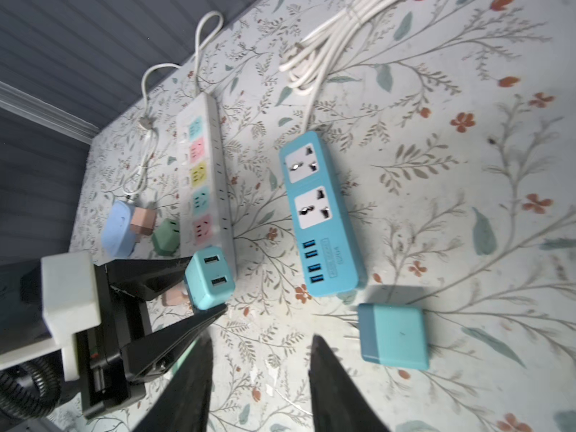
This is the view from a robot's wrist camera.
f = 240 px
| distance from camera to the spot at 526,259 | 0.190 m |
| the spot at 425,376 z-depth | 0.203 m |
| the spot at 91,27 depth value | 0.458 m |
| distance camera to the spot at 252,415 | 0.263 m |
| which nearer the spot at 103,59 or the spot at 359,96 | the spot at 359,96 |
| the spot at 252,415 → the spot at 425,376 length | 0.178 m |
